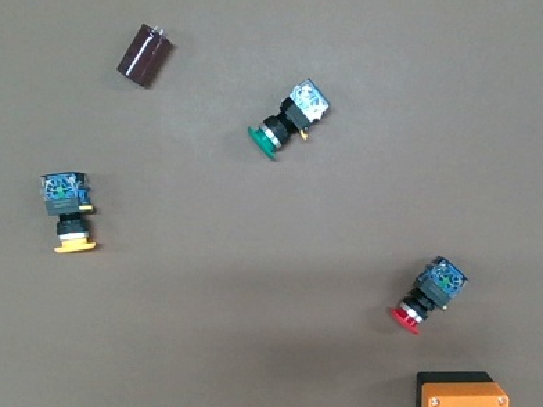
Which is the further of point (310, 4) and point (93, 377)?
point (93, 377)

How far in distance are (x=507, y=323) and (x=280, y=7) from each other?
0.393 meters

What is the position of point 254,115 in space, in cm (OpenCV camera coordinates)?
(-1.6, -8.6, 54.4)

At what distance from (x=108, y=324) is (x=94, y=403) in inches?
3.64

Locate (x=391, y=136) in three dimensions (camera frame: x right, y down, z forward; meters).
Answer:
(0.119, -0.066, 0.534)

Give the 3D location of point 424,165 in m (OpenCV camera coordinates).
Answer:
(0.153, -0.038, 0.533)

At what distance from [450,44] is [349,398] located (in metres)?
0.375

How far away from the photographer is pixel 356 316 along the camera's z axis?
549mm

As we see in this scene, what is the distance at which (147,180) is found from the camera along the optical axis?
0.558m

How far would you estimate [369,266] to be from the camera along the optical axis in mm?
545

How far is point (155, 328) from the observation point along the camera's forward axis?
56.9 cm

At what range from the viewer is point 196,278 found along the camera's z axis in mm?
561

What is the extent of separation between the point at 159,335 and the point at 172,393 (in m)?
0.066

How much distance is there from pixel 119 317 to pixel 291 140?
26.0 centimetres

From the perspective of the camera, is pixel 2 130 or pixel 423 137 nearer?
pixel 423 137

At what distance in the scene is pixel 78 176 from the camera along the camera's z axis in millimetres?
546

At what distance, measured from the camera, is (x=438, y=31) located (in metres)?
0.524

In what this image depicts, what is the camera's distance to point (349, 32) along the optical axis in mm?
531

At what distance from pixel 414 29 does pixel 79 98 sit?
1.108 ft

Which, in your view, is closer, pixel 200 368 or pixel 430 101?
pixel 430 101

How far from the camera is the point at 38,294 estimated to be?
577mm
